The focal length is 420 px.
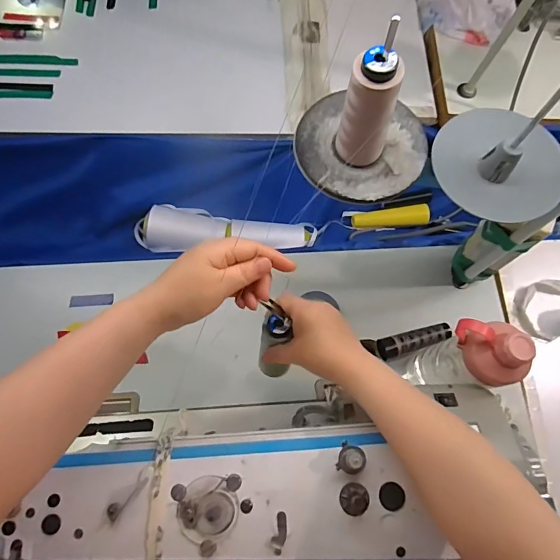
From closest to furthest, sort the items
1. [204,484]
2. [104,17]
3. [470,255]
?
[204,484] < [470,255] < [104,17]

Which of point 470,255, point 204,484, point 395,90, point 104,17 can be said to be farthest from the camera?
point 104,17

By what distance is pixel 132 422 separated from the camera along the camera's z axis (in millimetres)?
599

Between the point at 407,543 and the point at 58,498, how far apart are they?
31.3cm

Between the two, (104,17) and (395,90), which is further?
(104,17)

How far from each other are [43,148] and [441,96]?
777 millimetres

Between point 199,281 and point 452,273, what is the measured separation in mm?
492

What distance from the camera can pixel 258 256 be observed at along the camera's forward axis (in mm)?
365

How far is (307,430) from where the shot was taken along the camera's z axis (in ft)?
1.362

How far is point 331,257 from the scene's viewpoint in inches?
26.24

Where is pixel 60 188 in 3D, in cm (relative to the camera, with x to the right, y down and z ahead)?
(-43.8, -18.3, 82.8)

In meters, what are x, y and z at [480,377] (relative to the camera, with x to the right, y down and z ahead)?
(0.218, 0.106, 0.452)

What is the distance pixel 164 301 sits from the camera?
13.29 inches

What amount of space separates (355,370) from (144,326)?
199 mm

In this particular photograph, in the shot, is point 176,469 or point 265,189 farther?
point 265,189

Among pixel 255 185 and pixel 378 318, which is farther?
pixel 255 185

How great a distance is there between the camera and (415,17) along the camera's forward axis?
0.886m

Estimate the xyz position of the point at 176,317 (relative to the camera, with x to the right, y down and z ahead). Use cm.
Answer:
(-8.7, 3.2, 34.9)

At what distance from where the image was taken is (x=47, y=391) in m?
0.313

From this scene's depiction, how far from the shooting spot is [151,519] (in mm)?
362

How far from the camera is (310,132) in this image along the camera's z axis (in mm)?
407

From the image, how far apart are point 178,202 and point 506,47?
0.783 metres

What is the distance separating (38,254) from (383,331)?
2.320 feet
